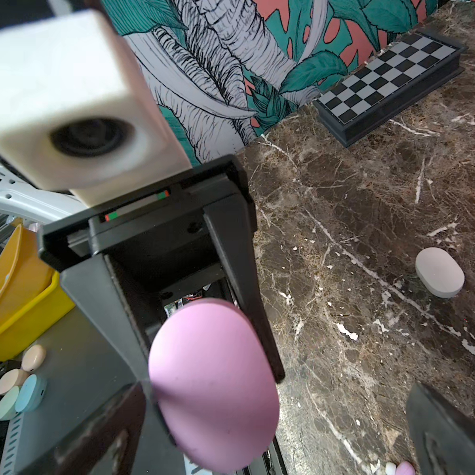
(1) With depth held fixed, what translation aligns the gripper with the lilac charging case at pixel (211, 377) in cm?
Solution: Left: 2.0 centimetres, then up: 0.7 centimetres.
